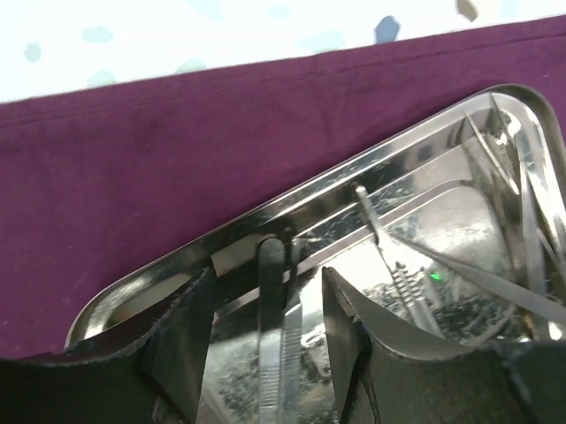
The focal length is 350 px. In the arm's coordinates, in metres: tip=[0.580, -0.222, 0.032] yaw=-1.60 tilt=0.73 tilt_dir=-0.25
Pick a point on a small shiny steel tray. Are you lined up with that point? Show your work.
Small shiny steel tray: pixel (447, 181)
Where the gripper would land if lowered straight down: (267, 267)
Error right in the picture ≈ 0.089 m
Error up in the picture ≈ 0.039 m
Picture right, in the arm's axes = (cos(yaw), sin(yaw)) = (cos(-1.60), sin(-1.60)) = (-0.029, -1.000)
Picture up, in the arm's axes = (-sin(yaw), cos(yaw)) = (1.000, -0.029)
Move = error right · picture right + error up · picture up = 0.089 · (-0.029, -1.000) + 0.039 · (1.000, -0.029) = (0.036, -0.090) m
Goal = tip + move = (0.580, -0.222) + (0.036, -0.090) = (0.616, -0.312) m
Distance to move = √(0.036² + (-0.090)²) = 0.097 m
Lined up (within 0.02 m)? 0.097 ≥ 0.02, so no
